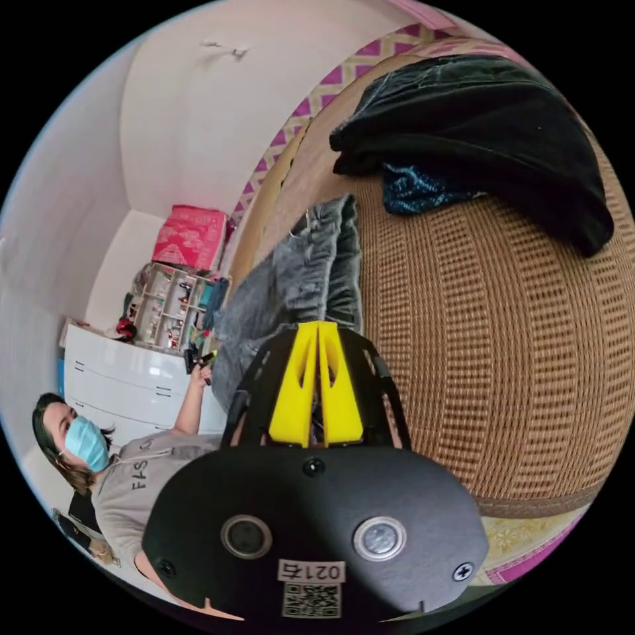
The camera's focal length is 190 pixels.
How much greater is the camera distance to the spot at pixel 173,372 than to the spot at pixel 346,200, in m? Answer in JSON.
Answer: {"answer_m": 1.82}
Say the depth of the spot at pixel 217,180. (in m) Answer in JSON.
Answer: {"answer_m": 2.08}
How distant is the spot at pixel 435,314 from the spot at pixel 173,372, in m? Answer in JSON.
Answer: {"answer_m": 3.09}
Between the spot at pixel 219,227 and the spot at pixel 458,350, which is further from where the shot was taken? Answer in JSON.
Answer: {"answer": "spot at pixel 219,227"}
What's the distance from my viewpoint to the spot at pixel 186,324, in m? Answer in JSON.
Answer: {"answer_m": 2.92}
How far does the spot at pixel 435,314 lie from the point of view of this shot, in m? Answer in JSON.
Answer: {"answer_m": 0.22}
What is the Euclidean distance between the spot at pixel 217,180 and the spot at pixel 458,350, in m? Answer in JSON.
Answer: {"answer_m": 3.33}
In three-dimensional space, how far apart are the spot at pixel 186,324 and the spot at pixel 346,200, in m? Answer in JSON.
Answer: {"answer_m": 3.57}
